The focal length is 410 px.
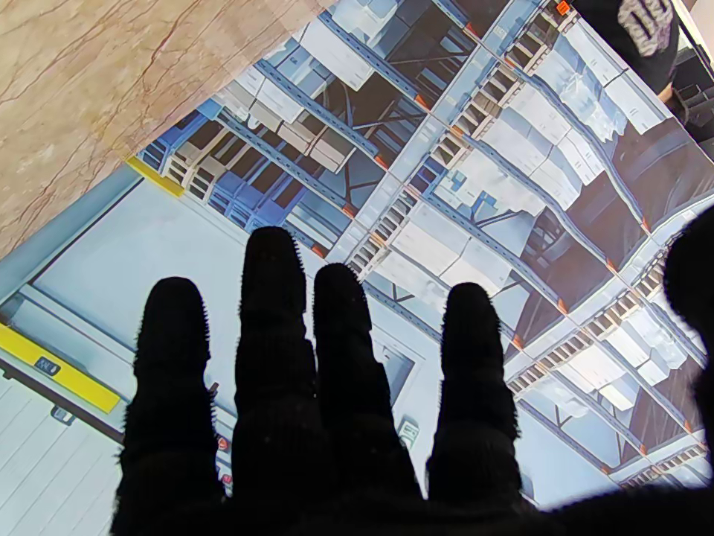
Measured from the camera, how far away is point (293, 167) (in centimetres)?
52.2

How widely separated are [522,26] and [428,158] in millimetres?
427

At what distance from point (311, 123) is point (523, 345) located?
43.3 centimetres

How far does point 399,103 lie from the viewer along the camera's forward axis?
0.620 meters

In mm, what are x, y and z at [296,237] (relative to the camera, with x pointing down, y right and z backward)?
(-38, -74, -497)

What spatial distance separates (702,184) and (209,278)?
1.024m

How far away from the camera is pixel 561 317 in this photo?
0.626 meters

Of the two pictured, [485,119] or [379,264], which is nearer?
[379,264]

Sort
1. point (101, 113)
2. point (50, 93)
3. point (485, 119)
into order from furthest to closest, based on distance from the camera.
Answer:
1. point (485, 119)
2. point (101, 113)
3. point (50, 93)

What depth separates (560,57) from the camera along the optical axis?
81.3 centimetres

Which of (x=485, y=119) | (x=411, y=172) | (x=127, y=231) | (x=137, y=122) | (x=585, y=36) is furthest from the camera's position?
(x=585, y=36)

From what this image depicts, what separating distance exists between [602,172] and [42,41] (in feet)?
2.728

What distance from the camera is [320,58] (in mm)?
589

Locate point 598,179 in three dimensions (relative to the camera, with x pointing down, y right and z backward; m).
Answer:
(-0.164, 0.444, -0.749)

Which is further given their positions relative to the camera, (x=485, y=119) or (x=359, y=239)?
(x=485, y=119)

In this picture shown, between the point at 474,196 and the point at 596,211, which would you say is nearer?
the point at 474,196

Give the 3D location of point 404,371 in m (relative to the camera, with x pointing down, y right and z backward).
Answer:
(0.127, 0.059, -0.500)

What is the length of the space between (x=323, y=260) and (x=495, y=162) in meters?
0.348

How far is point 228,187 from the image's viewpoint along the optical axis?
485mm

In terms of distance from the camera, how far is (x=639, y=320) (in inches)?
27.17

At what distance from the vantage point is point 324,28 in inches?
23.94

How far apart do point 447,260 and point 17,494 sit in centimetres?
52.4

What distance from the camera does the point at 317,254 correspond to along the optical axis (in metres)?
0.500
